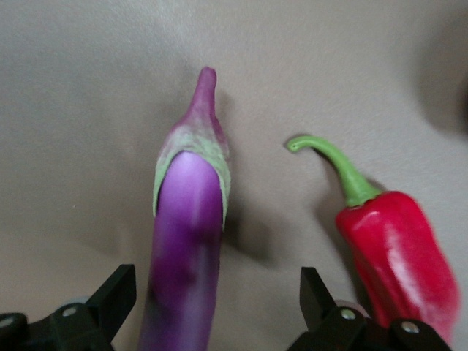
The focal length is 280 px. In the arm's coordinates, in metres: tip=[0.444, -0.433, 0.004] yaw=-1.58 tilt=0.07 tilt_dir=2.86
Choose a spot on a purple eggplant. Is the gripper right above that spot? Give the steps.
Purple eggplant: pixel (192, 178)
Where the gripper would land: (218, 285)
Error right in the image ~ -0.006 m
Error up in the image ~ 0.068 m
Image right, in the arm's axes = (cos(yaw), sin(yaw)) = (cos(-1.58), sin(-1.58)) = (-0.009, -1.000)
Image up, in the arm's axes = (-sin(yaw), cos(yaw)) = (1.000, -0.009)
Move = error right * image right + error up * image up = -0.006 * (-0.009, -1.000) + 0.068 * (1.000, -0.009) = (0.068, 0.005) m
Target = tip + move = (0.444, -0.433) + (0.068, 0.005) = (0.512, -0.428) m
Length of the move = sqrt(0.068**2 + 0.005**2) = 0.068 m
Lined up (within 0.02 m)? 0.068 >= 0.02, so no
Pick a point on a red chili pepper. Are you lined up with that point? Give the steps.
Red chili pepper: pixel (405, 272)
Where the gripper would land: (218, 285)
Error right in the image ~ 0.091 m
Error up in the image ~ 0.021 m
Image right, in the arm's axes = (cos(yaw), sin(yaw)) = (cos(-1.58), sin(-1.58)) = (-0.009, -1.000)
Image up, in the arm's axes = (-sin(yaw), cos(yaw)) = (1.000, -0.009)
Move = error right * image right + error up * image up = 0.091 * (-0.009, -1.000) + 0.021 * (1.000, -0.009) = (0.020, -0.091) m
Target = tip + move = (0.444, -0.433) + (0.020, -0.091) = (0.464, -0.524) m
Length of the move = sqrt(0.020**2 + (-0.091)**2) = 0.093 m
Lined up (within 0.02 m)? 0.093 >= 0.02, so no
